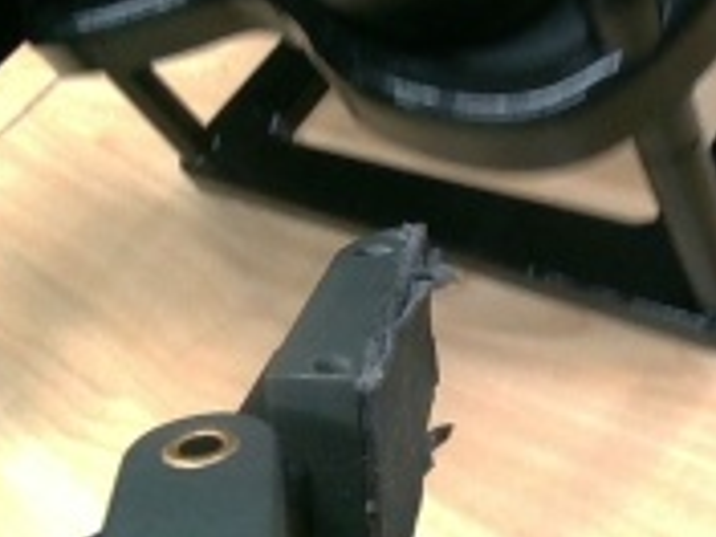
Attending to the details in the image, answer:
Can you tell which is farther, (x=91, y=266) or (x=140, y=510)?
(x=91, y=266)

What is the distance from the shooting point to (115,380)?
36.0cm

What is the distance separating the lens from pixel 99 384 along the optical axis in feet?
1.19

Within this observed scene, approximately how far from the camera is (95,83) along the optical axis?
527mm

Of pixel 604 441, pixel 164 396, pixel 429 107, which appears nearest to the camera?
pixel 429 107

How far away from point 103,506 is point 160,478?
0.27 meters

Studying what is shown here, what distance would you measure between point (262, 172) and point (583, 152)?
214 millimetres

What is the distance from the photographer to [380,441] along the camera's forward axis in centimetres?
7.6

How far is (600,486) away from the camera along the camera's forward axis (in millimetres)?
229

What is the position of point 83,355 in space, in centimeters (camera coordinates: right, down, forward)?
(-10.5, 3.4, 37.8)

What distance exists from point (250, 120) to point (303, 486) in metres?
0.34

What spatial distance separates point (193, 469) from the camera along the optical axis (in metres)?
0.07

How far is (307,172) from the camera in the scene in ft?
1.18

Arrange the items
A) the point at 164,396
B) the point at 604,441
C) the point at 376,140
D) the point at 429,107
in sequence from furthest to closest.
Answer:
the point at 376,140 > the point at 164,396 > the point at 604,441 > the point at 429,107

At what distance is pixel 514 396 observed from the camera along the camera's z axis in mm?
261

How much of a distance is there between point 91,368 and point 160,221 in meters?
0.07

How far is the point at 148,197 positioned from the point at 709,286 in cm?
28.1

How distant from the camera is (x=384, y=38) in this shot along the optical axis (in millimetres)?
202

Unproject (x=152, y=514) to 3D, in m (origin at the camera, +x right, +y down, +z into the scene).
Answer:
(-0.014, 0.017, 0.067)

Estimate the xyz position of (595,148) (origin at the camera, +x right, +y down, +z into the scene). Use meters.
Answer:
(0.049, -0.025, 0.177)

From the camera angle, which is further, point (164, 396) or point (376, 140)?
point (376, 140)

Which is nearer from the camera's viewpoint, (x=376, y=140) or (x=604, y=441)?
(x=604, y=441)

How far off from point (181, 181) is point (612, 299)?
0.767ft
